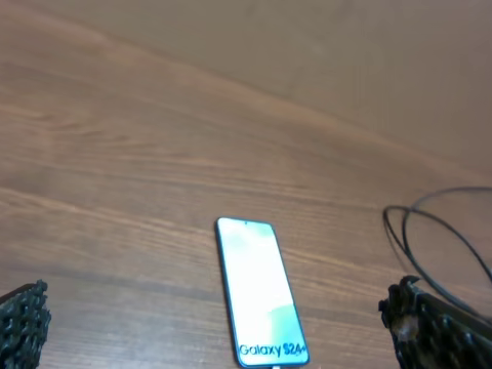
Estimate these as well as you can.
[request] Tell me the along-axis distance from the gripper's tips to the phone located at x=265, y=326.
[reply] 0.156 m more.
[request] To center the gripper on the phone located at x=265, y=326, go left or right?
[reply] Right for the phone located at x=265, y=326.
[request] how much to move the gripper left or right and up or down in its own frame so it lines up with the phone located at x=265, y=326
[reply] You'd move 0.057 m right and 0.190 m down.
